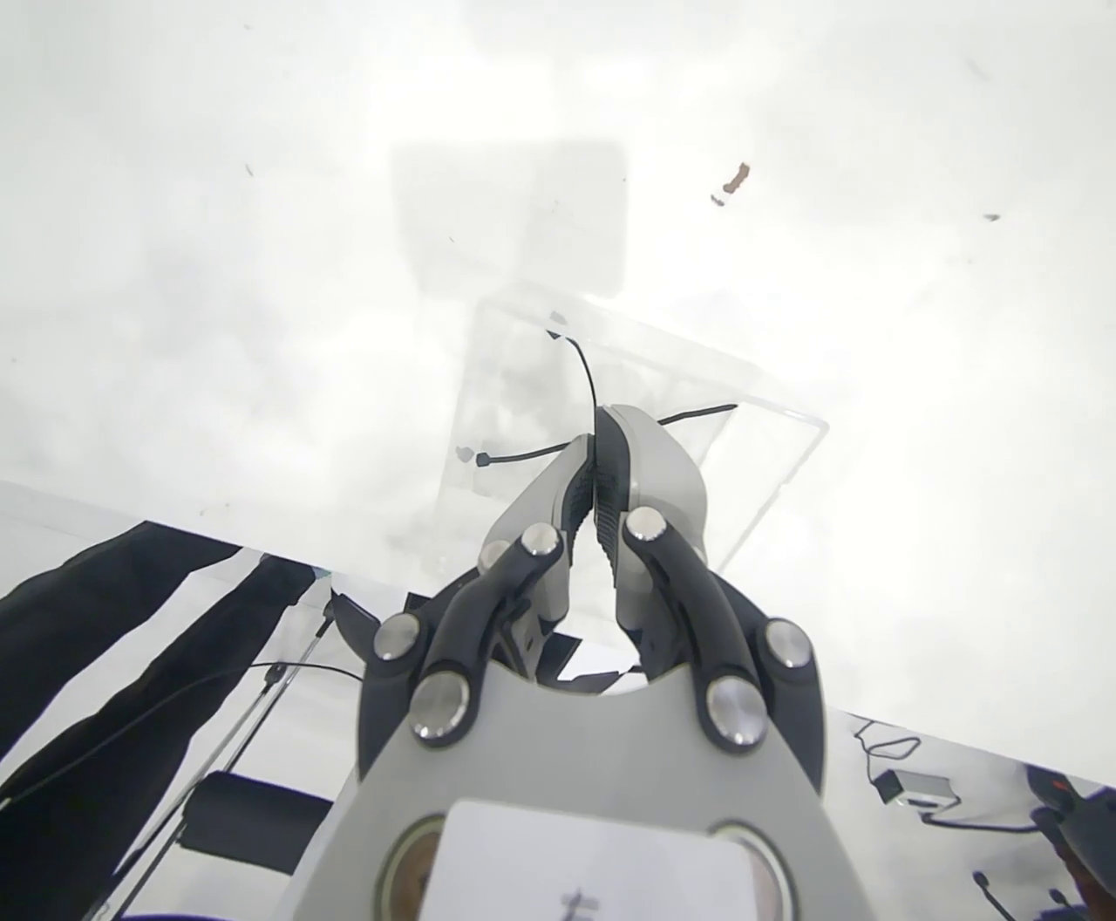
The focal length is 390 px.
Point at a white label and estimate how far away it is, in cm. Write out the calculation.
Pixel: (506, 862)
Edges: (435, 860), (748, 860)
Size in the image = 748 - 435 = 313 px
Real size ≈ 3.7 cm
Distance from the camera = focal length * real size / size in the image = 390 * 3.7 / 313 = 4.6 cm
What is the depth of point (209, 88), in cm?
10.3
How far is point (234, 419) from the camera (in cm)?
14.9
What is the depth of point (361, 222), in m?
0.117
